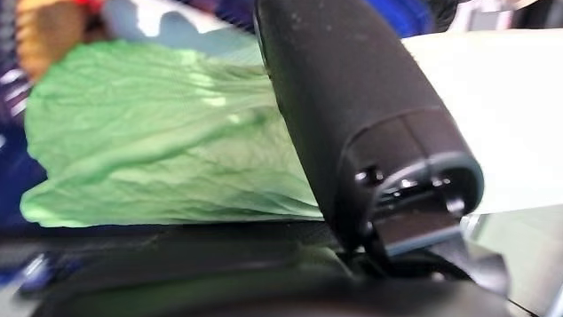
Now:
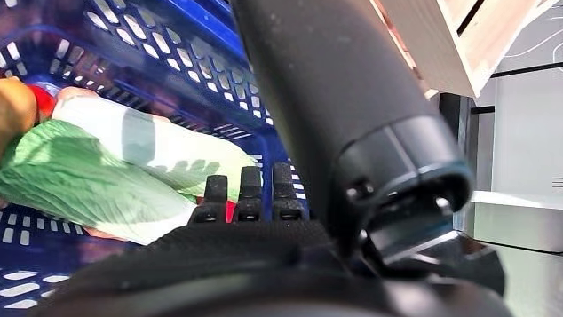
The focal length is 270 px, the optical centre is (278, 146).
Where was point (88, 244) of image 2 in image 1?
hidden
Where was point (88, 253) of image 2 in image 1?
hidden
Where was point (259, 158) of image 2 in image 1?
hidden
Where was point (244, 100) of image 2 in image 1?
hidden
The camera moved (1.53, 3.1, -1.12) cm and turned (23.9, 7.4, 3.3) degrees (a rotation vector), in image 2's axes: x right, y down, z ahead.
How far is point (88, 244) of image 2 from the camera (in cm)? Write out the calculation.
In image 1: hidden, so can't triangulate
Estimated depth ≈ 27.0 cm
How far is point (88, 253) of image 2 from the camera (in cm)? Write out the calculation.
In image 1: hidden, so can't triangulate
Estimated depth ≈ 25.5 cm
